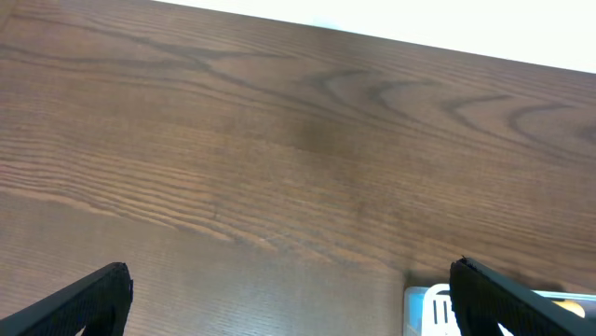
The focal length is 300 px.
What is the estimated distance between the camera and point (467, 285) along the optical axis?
0.272 feet

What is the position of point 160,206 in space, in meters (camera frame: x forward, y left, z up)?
(0.411, 0.190, -0.052)

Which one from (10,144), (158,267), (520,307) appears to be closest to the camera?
(520,307)

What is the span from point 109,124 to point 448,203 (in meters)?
0.498

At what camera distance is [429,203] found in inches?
16.14

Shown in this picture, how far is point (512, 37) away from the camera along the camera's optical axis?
0.414 meters

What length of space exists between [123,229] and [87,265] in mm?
62

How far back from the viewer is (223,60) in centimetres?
47.3

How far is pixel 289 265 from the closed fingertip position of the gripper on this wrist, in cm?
30.8

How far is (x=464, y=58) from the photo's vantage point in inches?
18.51

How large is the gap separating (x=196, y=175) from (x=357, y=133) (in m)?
0.236

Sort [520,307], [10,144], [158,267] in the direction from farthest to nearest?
[10,144]
[158,267]
[520,307]

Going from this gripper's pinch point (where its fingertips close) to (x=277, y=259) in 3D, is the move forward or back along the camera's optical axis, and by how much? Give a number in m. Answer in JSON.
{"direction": "forward", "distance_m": 0.296}

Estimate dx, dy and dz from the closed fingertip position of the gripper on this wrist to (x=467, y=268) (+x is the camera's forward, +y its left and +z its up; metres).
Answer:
(-0.011, -0.048, 0.006)

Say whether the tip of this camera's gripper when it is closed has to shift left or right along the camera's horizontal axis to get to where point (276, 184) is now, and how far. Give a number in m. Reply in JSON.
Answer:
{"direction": "left", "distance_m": 0.032}

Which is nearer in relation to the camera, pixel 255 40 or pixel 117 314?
pixel 117 314

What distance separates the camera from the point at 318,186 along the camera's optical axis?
417 millimetres

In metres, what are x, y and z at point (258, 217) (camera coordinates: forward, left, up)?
(0.406, 0.055, -0.066)

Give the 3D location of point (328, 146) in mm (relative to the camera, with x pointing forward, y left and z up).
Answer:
(433, -41, 32)

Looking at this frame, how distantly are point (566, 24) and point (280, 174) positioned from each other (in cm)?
41.1

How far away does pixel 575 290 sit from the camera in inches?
14.91

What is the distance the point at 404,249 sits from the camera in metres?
0.393

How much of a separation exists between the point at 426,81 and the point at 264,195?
0.299 metres

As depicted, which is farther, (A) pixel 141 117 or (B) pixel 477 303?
(A) pixel 141 117

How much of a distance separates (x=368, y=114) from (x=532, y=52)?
0.826 feet

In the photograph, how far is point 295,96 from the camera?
0.455 metres

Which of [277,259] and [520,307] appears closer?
[520,307]
